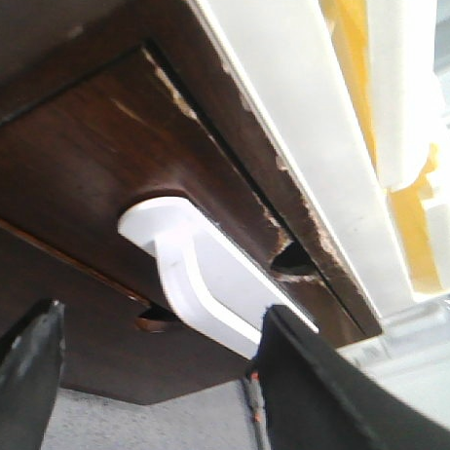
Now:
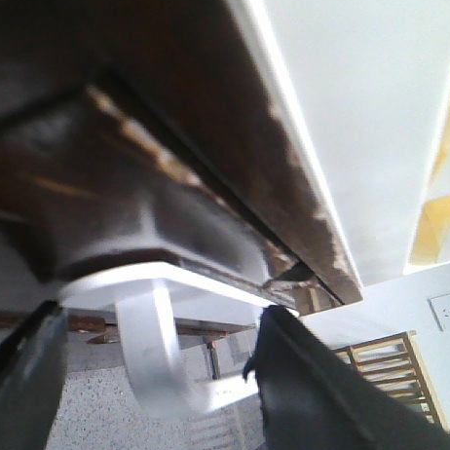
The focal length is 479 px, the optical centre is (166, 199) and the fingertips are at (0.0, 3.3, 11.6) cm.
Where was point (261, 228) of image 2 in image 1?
[245, 175]
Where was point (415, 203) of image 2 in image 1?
[371, 187]
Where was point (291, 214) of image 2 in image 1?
[258, 158]
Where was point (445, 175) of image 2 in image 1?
[385, 164]
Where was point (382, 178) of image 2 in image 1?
[331, 154]
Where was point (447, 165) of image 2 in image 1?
[380, 151]
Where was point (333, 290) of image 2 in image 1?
[340, 297]
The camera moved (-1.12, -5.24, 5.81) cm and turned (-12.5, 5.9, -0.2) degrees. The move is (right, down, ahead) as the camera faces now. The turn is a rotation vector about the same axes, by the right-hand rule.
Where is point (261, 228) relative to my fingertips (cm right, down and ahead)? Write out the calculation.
Same point in image 1: (245, 175)
Lens distortion: small
Corrected for the turn = (245, 175) rotated by (12.5, -5.9, 0.2) degrees = (197, 68)
Parallax in y = 68 - 228 = -160 px
Pixels from centre = 68 - 199 = -131 px
Depth = (focal length * move down - pixels from centre * move ahead) / parallax = (479 * (-5.24) - (-131) * 5.81) / (-160) = (-2509.96 - (-761.11)) / (-160) = -1748.85 / (-160) = 10.9 cm
Right of the camera = (x - centre x) * depth / focal length = (261 - 166) * 10.9 / 479 = 2.2 cm
Down from the camera = (y - centre y) * depth / focal length = (228 - 199) * 10.9 / 479 = 0.7 cm
From the fingertips = (right, down, depth) - fingertips = (2.2, 0.7, 10.9) - (0.0, 3.3, 11.6) = (2.2, -2.6, -0.7) cm
Between the fingers? no
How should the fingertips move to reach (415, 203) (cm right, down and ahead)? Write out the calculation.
Same point in image 1: (371, 187)
Lens distortion: small
Corrected for the turn = (371, 187) rotated by (12.5, -5.9, 0.2) degrees = (320, 83)
Parallax in y = 83 - 203 = -120 px
Pixels from centre = 83 - 199 = -116 px
Depth = (focal length * move down - pixels from centre * move ahead) / parallax = (479 * (-5.24) - (-116) * 5.81) / (-120) = (-2509.96 - (-673.96)) / (-120) = -1836 / (-120) = 15.3 cm
Right of the camera = (x - centre x) * depth / focal length = (415 - 166) * 15.3 / 479 = 8.0 cm
Down from the camera = (y - centre y) * depth / focal length = (203 - 199) * 15.3 / 479 = 0.1 cm
From the fingertips = (right, down, depth) - fingertips = (8.0, 0.1, 15.3) - (0.0, 3.3, 11.6) = (8.0, -3.2, 3.7) cm
Between the fingers? no
